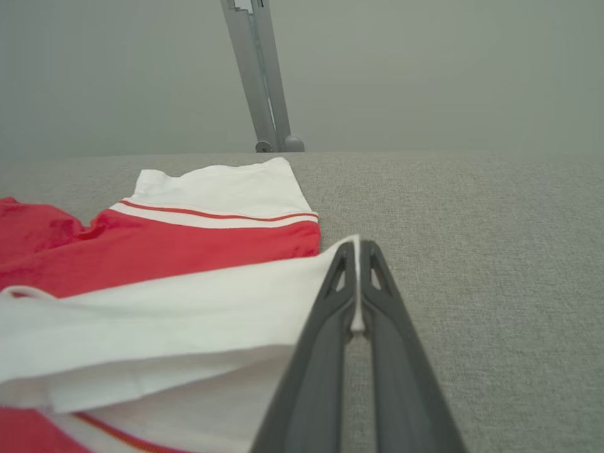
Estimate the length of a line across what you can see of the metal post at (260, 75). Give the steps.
Real span: about 7.2 cm
Edges: (241, 81), (280, 71)
Span in pixels = sqrt((280 - 241)^2 + (81 - 71)^2) = 40 px
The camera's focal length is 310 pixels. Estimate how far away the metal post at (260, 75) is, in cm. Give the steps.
Distance from the camera = focal length * real span / span in pixels = 310 * 7.2 / 40 = 55.8 cm
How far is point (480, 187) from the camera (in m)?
0.267
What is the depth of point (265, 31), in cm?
49.8
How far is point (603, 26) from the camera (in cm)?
43.0
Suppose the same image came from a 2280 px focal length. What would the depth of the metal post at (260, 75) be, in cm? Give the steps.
Distance from the camera = focal length * real span / span in pixels = 2280 * 7.2 / 40 = 410.4 cm
